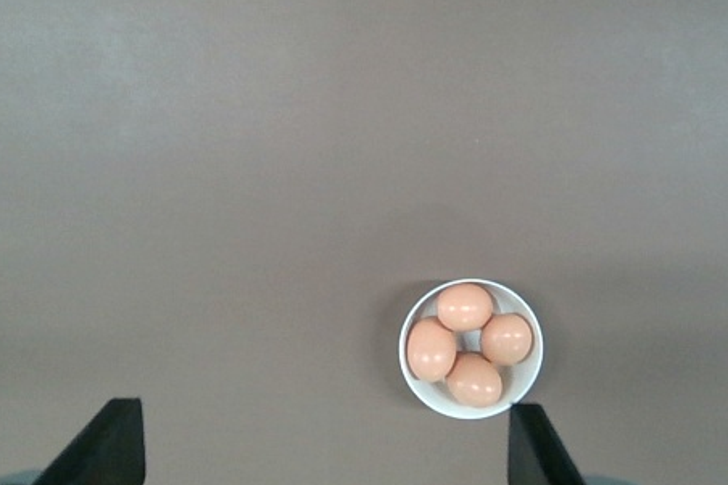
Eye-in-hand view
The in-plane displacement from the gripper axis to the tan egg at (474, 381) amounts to 10 centimeters to the right and 14 centimeters down.
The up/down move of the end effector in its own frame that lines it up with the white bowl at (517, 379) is 14 centimeters down.
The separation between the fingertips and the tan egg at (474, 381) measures 37 centimeters.
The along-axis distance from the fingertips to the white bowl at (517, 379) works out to 35 centimeters.
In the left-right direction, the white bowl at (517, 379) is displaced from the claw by 14 centimeters to the right.
